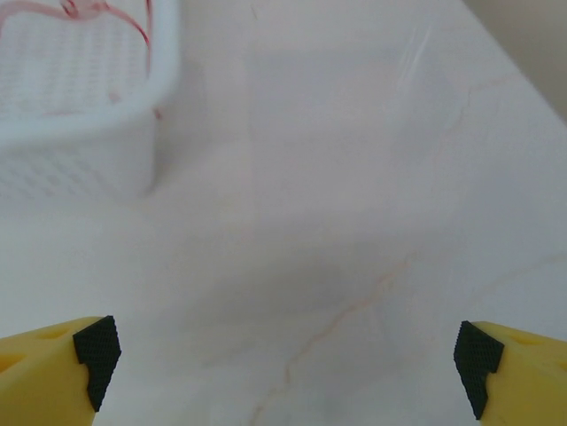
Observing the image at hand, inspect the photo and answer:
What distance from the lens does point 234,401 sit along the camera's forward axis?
17.3 cm

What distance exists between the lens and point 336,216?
234 mm

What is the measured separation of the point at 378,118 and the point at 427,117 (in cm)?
4.3

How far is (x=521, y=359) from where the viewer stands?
0.231ft

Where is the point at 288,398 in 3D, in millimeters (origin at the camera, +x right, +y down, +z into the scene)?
(3, 94, 175)

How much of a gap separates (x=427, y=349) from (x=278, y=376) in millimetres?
84

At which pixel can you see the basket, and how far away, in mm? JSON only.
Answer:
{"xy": [80, 134], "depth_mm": 130}

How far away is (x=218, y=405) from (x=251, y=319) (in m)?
0.04

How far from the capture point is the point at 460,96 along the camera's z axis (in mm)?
308

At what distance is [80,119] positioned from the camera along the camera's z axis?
0.424 ft

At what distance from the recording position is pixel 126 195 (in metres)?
0.22

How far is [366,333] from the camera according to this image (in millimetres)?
194

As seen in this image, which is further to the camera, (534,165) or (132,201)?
(534,165)

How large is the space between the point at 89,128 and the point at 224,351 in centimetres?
12.6

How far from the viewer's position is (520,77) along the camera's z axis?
1.073 feet

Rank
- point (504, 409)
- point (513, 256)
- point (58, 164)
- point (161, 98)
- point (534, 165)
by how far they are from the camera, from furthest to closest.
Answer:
1. point (534, 165)
2. point (513, 256)
3. point (58, 164)
4. point (161, 98)
5. point (504, 409)

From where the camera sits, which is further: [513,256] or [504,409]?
[513,256]

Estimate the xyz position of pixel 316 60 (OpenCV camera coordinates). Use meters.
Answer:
(0.033, -0.142, 0.323)
